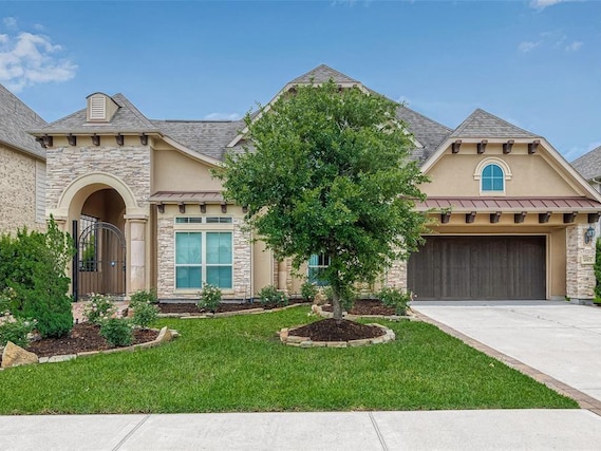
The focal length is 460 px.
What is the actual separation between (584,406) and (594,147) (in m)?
27.9

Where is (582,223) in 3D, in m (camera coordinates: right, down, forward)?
(9.24, -0.07, 15.01)

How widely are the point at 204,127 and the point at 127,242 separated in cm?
605

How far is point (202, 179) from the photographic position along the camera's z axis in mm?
15999

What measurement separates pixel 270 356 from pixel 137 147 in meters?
10.5

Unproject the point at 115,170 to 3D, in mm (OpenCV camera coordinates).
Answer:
(-6067, -1805, 15415)

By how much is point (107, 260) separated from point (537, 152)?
52.7ft

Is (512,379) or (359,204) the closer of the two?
(512,379)

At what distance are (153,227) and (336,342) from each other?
31.2ft

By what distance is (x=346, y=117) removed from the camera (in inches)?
352

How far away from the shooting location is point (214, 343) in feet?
27.6

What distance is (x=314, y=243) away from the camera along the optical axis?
867cm

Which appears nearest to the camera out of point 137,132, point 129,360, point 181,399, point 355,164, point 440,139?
point 181,399

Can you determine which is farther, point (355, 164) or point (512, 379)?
point (355, 164)

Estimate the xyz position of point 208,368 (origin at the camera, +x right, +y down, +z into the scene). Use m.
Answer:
(-1.31, 2.04, 6.67)

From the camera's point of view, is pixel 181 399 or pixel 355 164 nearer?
pixel 181 399

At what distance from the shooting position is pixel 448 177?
51.3ft

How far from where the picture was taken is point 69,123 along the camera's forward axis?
15705 millimetres

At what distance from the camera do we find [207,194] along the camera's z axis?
1545cm

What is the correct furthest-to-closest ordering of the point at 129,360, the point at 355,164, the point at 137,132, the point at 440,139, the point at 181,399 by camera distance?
the point at 440,139
the point at 137,132
the point at 355,164
the point at 129,360
the point at 181,399

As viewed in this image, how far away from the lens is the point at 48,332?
27.5 feet

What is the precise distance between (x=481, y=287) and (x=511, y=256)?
5.12ft

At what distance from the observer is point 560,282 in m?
15.9
